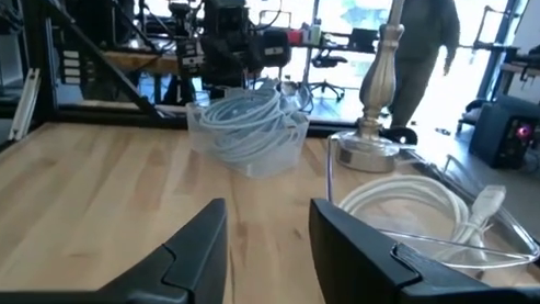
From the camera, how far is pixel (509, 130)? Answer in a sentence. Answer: That's 325 cm.
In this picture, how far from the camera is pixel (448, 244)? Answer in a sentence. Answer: Its depth is about 31 cm.
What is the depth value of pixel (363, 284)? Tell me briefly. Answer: Roughly 7 cm from the viewpoint.
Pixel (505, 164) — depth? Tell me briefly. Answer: 336 cm or so.
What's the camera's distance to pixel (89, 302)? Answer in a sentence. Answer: The depth is 3 cm.
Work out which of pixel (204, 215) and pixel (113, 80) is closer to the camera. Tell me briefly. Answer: Should be pixel (204, 215).
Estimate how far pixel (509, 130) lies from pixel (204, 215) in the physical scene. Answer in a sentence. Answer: I get 380 cm.
